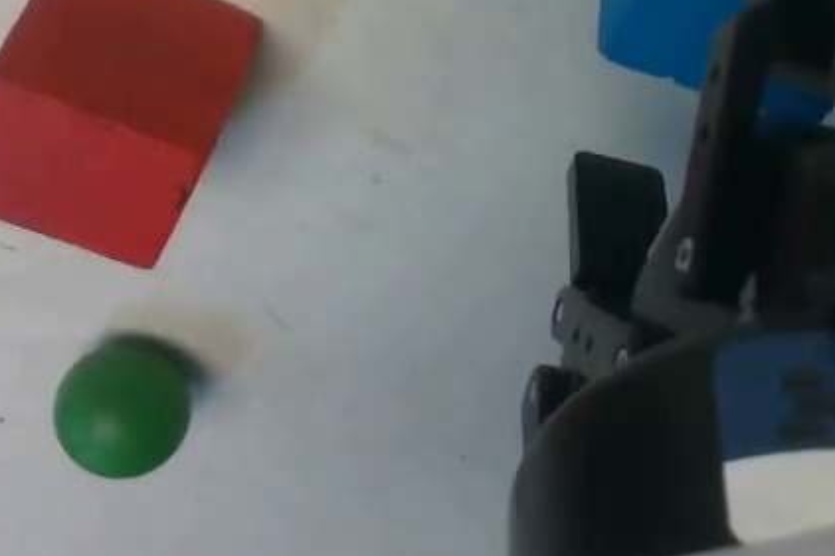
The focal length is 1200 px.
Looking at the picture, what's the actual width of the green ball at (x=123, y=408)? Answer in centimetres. I'd say 4.2 centimetres.
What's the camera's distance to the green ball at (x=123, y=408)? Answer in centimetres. Around 38.5 centimetres.
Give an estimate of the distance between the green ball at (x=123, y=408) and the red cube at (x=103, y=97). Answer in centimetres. That's roughly 15.7 centimetres.
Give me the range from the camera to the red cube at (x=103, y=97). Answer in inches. Estimated at 10.4 inches.
